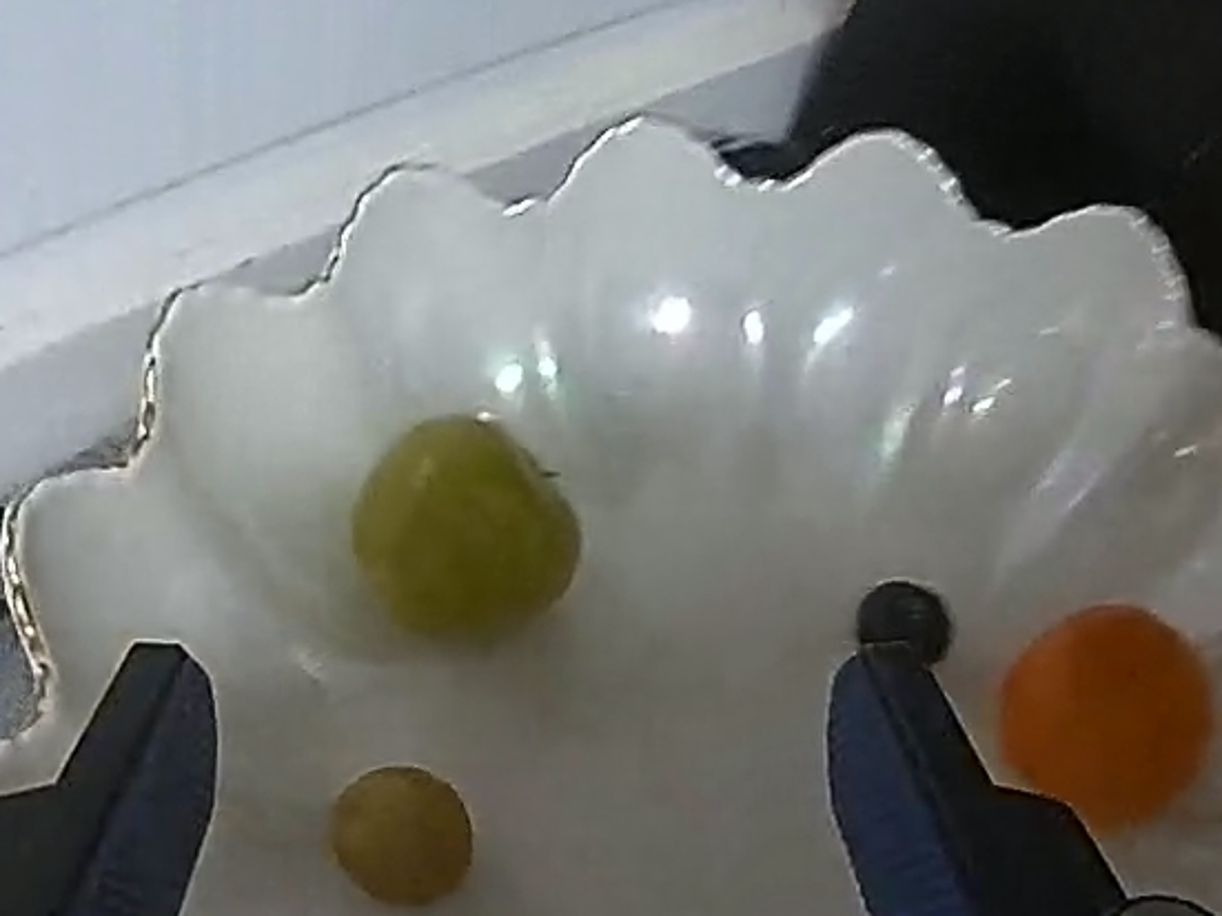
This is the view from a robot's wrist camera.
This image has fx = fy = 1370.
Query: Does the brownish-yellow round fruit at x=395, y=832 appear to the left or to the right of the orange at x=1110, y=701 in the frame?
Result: Left
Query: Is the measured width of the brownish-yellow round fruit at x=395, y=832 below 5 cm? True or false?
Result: True
